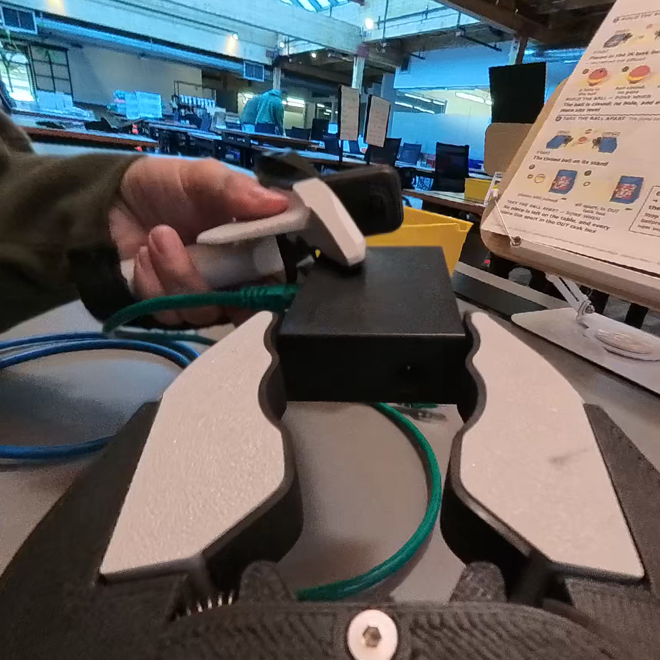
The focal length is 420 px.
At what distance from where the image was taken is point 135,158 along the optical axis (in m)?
0.240

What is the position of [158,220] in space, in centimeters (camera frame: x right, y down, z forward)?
(-8.9, -5.8, 23.7)

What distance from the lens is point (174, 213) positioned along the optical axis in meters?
0.231

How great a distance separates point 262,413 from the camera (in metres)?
0.089

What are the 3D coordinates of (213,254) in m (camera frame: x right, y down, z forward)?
(-0.058, -0.039, 0.227)

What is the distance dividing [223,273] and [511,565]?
0.646 ft

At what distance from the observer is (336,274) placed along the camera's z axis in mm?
153

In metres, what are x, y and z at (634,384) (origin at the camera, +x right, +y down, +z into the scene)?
(0.298, 0.052, 0.383)

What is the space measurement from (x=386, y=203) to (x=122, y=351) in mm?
241

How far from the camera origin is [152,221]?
0.782 feet

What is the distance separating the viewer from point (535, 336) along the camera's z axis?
1.570 feet

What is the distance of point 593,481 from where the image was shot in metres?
0.069

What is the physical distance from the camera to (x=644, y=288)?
0.330m

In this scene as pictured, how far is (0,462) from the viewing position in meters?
0.239

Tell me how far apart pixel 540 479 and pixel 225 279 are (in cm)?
19.2
